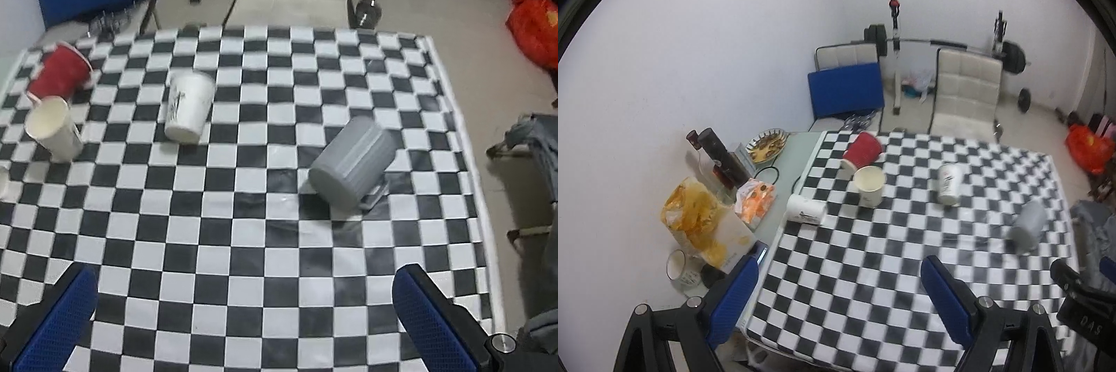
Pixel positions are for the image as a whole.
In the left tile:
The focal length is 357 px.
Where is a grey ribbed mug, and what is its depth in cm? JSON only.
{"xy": [352, 161], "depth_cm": 42.3}
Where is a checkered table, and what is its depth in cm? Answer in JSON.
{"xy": [224, 292], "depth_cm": 42.3}
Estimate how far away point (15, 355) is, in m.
0.063
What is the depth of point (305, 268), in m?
0.436
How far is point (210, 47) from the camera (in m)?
0.633
